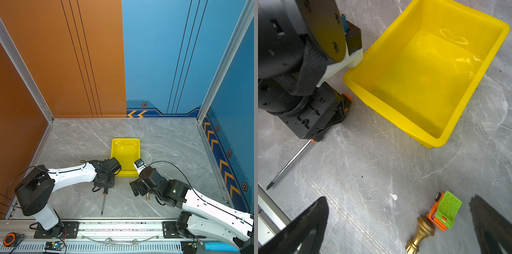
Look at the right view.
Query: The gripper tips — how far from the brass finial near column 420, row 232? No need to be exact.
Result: The distance separating the brass finial near column 420, row 232 from the fingertips is 6 inches.
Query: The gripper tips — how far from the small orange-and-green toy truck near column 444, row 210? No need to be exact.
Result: The distance separating the small orange-and-green toy truck near column 444, row 210 from the fingertips is 6 inches.
